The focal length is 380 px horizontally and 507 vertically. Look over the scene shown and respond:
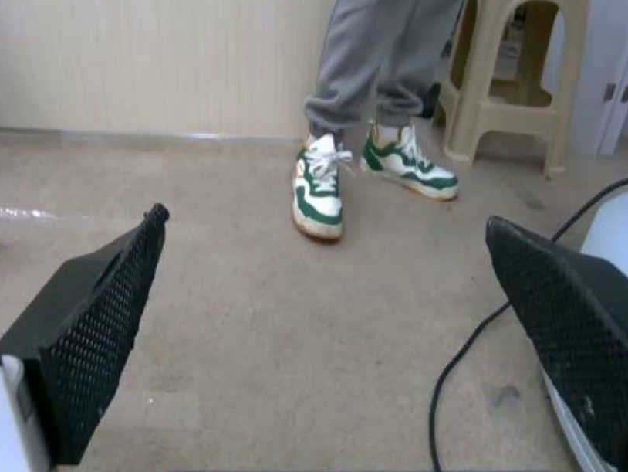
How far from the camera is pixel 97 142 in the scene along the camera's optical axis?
1.141 m

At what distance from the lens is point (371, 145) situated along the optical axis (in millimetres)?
1089

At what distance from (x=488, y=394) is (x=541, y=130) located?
85.6 centimetres

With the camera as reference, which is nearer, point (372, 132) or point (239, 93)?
point (372, 132)

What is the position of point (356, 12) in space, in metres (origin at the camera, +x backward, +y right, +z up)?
(-0.765, 0.087, 0.339)

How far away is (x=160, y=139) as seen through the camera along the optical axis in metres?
1.192

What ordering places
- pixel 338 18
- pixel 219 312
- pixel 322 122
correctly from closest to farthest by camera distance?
1. pixel 219 312
2. pixel 338 18
3. pixel 322 122

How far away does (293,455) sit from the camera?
1.545ft

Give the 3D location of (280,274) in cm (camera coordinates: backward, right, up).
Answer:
(-74.3, -6.5, -5.7)

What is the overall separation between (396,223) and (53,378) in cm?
88.4

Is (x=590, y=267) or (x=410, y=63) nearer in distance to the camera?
(x=590, y=267)

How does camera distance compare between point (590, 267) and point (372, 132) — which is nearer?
point (590, 267)

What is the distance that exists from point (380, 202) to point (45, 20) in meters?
1.041

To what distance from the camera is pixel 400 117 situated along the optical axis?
3.372ft

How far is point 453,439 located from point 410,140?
0.677m

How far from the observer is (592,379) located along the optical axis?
8.6 cm

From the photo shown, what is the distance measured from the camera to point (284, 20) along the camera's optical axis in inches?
43.97

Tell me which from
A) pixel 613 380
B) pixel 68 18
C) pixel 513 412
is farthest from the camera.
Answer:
pixel 68 18

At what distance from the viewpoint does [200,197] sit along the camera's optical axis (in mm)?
939

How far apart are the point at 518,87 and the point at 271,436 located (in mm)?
1377

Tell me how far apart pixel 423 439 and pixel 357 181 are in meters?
0.651

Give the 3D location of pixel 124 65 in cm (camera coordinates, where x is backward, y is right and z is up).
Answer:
(-112.4, -57.6, 39.0)

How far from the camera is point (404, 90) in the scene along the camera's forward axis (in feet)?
3.253
